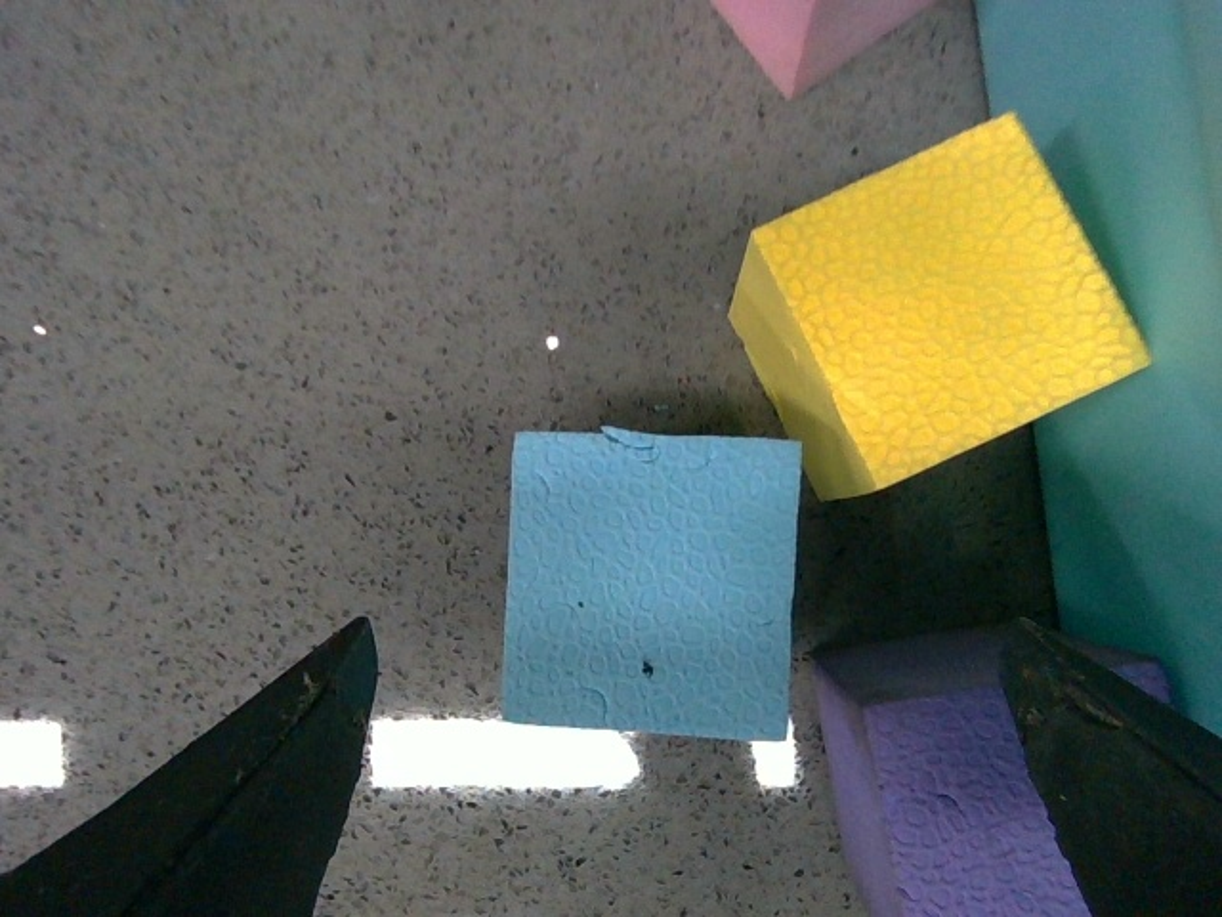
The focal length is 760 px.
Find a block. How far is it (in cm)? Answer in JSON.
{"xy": [930, 306], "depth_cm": 14.8}
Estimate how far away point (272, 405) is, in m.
0.220
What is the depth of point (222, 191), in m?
0.229
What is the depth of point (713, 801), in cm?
20.2
